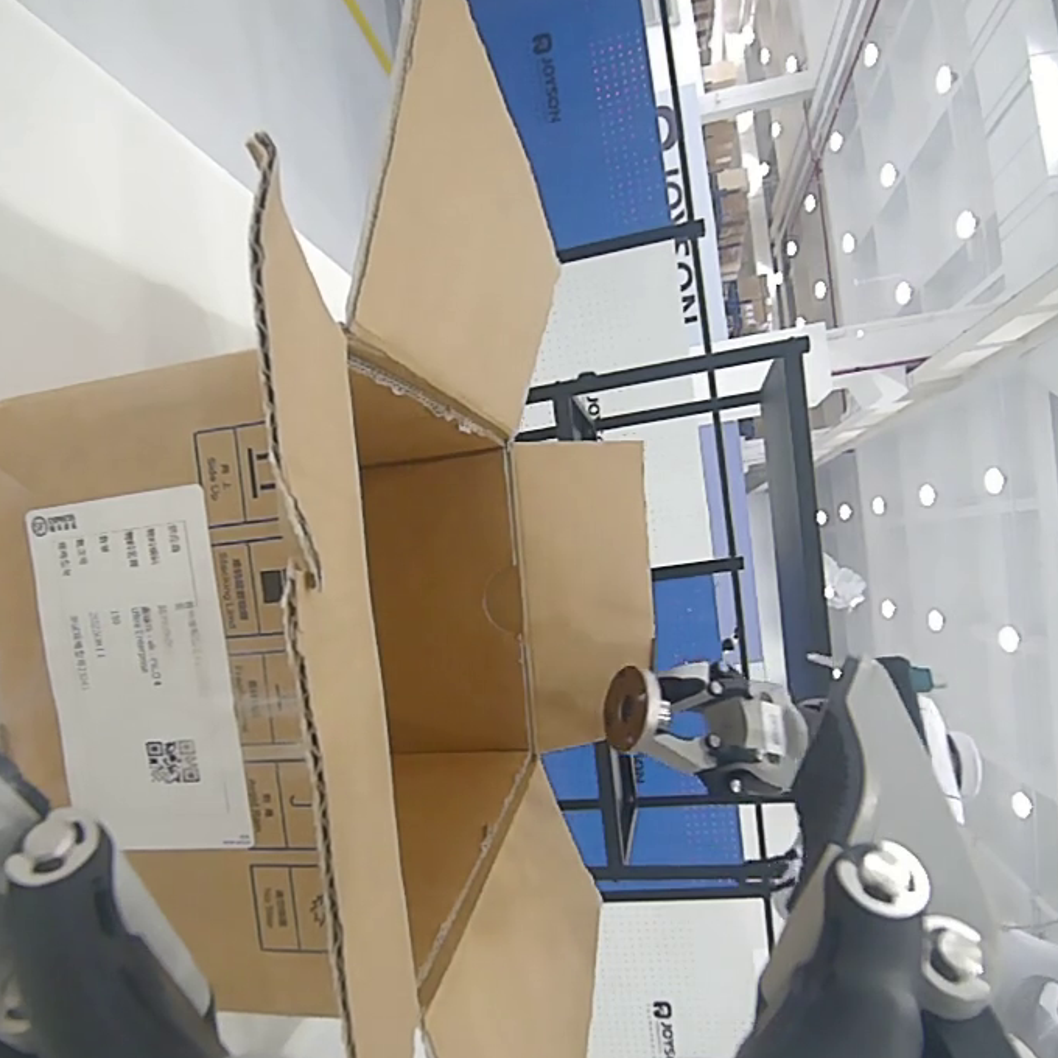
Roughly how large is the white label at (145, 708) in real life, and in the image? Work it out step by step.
Physical size ≈ 12.9 cm
Endpoints: (112, 498), (167, 849)
Apparent size = √((167 - 112)² + (849 - 498)²) = 355 px
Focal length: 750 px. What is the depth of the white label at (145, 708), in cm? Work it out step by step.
Distance = focal length × physical size / apparent size = 750 × 12.9 / 355 = 27.3 cm
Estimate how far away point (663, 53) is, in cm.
299.6
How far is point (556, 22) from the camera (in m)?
3.062
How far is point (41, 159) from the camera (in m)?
0.325
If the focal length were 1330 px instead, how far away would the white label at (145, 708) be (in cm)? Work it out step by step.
Distance = focal length × physical size / apparent size = 1330 × 12.9 / 355 = 48.3 cm
